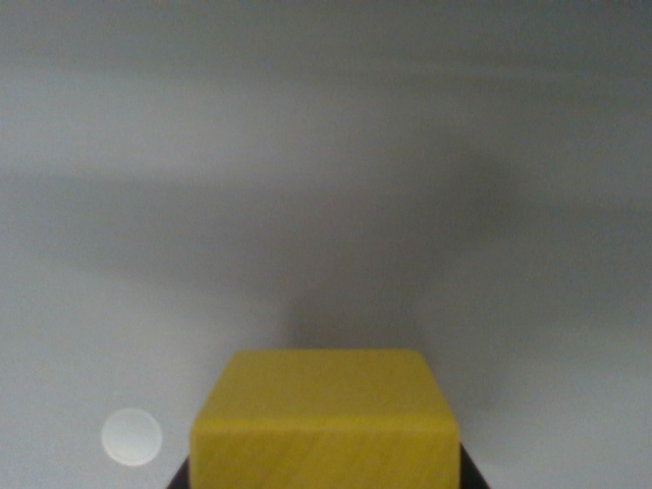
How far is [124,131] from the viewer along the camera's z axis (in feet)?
0.496

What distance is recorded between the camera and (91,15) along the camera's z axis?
5.77 inches

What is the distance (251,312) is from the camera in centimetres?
15.8

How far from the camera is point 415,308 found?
0.159 meters

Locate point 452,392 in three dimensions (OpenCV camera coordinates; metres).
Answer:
(0.032, 0.037, 0.162)

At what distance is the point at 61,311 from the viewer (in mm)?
158

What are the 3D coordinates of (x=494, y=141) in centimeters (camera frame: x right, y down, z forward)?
(4.0, -2.7, 15.2)

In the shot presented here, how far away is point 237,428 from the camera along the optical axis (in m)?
0.098

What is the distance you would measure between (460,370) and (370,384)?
2.03 inches

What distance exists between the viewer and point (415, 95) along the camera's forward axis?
0.492 feet

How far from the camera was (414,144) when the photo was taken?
152mm

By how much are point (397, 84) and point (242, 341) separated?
0.075 metres

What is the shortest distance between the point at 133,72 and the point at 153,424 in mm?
88

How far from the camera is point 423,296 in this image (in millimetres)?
158

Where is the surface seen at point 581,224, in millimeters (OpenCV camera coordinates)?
(62, -7, 156)

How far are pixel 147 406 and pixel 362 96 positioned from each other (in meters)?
0.096

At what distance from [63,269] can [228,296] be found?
4.1 centimetres

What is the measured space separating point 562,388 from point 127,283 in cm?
11.4
